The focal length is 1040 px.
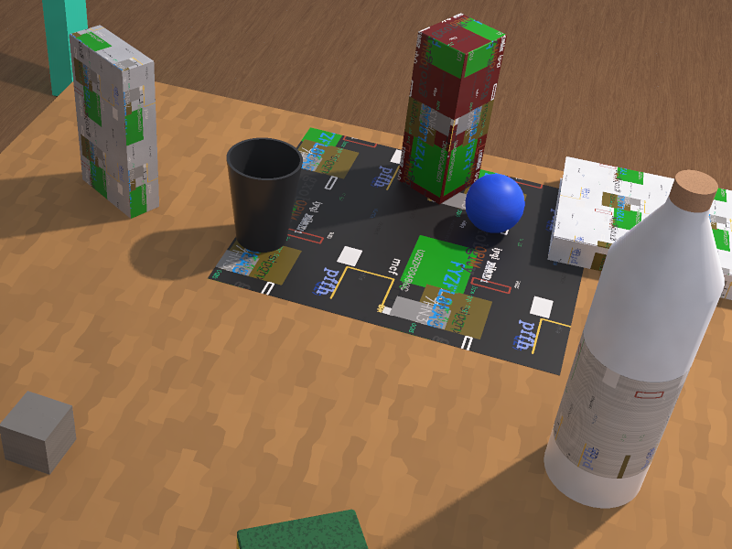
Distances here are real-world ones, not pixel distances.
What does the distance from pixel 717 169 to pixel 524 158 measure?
0.510 metres

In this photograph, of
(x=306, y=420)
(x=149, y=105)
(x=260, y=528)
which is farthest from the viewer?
(x=149, y=105)

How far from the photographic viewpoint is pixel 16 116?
255.9cm

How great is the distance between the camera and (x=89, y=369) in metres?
0.961

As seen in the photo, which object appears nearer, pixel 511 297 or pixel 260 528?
pixel 260 528

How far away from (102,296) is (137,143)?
0.169 meters

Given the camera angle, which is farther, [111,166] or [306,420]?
[111,166]

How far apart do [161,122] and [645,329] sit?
741 millimetres

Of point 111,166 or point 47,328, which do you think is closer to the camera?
point 47,328

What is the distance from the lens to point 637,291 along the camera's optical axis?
0.752m

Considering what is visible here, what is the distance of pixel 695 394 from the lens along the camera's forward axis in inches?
39.87

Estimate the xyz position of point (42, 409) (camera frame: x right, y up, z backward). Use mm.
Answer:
(-269, -112, -863)

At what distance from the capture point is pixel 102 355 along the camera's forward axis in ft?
3.203

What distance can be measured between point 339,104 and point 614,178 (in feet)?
5.239

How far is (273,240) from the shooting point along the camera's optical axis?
43.61 inches

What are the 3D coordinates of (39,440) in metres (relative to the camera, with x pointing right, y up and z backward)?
(-0.264, -0.134, -0.839)

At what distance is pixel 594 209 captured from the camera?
118.3 centimetres

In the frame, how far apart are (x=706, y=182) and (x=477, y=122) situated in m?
0.481

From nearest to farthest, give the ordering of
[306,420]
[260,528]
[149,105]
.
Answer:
[260,528] < [306,420] < [149,105]

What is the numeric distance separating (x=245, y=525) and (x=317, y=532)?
0.246ft

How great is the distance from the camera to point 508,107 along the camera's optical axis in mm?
2828

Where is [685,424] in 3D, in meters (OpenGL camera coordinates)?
(0.302, -0.141, -0.981)

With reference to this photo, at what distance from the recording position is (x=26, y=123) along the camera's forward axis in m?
2.542
